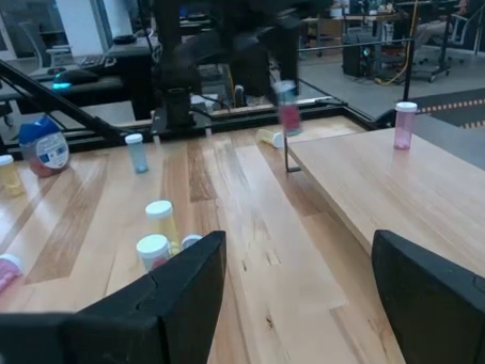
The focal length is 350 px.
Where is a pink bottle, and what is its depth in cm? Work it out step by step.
Location: (406, 108)
Edge pixels: (405, 149), (406, 103)
Apparent size = sqrt((406 - 405)**2 + (149 - 103)**2) = 46 px
True size ~ 6.4 cm
Distance = focal length * true size / apparent size = 350 * 6.4 / 46 = 48.7 cm
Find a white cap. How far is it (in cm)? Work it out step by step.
Location: (159, 209)
Edge pixels: (145, 211), (171, 207)
Apparent size = sqrt((171 - 145)**2 + (211 - 207)**2) = 26 px
True size ~ 2.7 cm
Distance = focal length * true size / apparent size = 350 * 2.7 / 26 = 36.3 cm
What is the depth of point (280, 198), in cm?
47.9
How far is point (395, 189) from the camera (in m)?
0.386
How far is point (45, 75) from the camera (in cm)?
107.6
